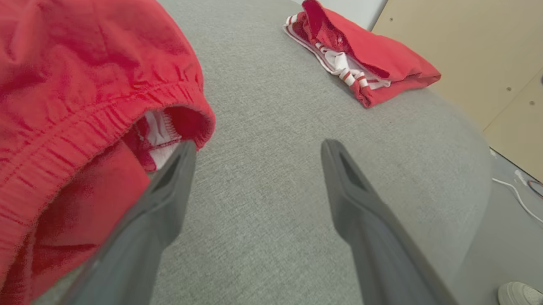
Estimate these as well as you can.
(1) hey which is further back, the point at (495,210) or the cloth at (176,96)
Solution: The point at (495,210).
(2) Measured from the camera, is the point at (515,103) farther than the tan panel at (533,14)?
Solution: Yep.
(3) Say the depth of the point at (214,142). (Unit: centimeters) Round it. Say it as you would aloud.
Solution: Twenty-two centimetres.
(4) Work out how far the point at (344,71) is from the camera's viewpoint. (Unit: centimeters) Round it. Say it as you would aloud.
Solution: Thirty-five centimetres.
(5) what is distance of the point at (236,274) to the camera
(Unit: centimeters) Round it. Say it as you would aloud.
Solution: Seventeen centimetres.
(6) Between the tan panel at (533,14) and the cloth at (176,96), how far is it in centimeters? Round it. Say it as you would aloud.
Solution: One hundred thirty-one centimetres.
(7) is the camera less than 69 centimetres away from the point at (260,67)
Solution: Yep.
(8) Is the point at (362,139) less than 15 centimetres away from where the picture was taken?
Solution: Nope.
